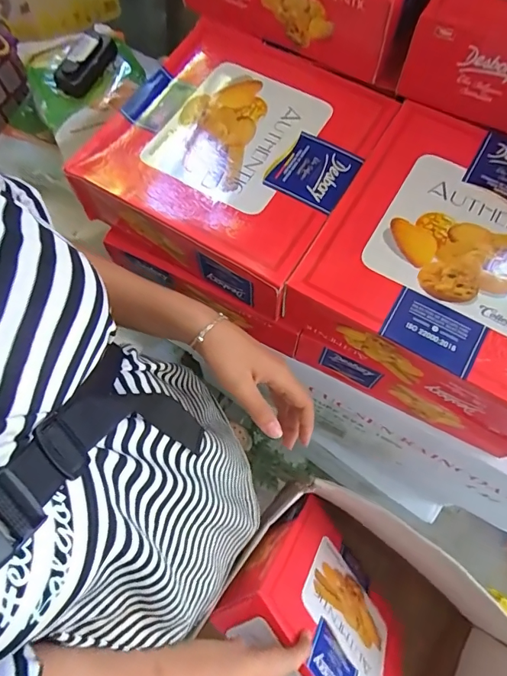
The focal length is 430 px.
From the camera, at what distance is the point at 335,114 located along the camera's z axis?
481 mm

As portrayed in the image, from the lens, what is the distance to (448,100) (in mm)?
465

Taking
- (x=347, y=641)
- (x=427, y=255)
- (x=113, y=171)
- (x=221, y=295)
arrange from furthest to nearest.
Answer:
1. (x=347, y=641)
2. (x=221, y=295)
3. (x=113, y=171)
4. (x=427, y=255)

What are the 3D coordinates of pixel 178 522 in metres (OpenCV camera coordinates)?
(-0.060, 0.147, 0.344)

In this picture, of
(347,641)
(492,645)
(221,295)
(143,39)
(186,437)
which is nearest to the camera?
(186,437)

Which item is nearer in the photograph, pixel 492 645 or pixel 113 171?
pixel 113 171

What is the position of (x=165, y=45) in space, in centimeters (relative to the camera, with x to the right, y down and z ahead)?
(-20.3, -67.5, 99.2)

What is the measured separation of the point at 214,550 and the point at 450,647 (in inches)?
22.04

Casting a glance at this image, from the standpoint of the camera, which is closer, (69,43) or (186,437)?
(186,437)

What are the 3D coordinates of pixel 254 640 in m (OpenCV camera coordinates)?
(0.001, 0.366, 0.520)

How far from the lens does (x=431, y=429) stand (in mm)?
533

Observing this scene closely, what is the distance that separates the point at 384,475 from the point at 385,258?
0.714 meters

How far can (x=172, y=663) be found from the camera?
0.394 metres

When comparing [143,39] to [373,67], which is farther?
[143,39]

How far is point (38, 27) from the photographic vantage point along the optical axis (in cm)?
78.5

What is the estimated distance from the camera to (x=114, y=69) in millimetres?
634

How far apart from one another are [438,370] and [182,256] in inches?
11.29

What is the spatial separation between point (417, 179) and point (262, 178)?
0.157m

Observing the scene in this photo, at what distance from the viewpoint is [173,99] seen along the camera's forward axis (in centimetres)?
48.7

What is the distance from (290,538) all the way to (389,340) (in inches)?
15.50

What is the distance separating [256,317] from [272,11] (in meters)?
0.346

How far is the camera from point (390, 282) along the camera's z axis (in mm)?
403

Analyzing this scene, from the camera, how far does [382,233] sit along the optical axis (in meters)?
0.420
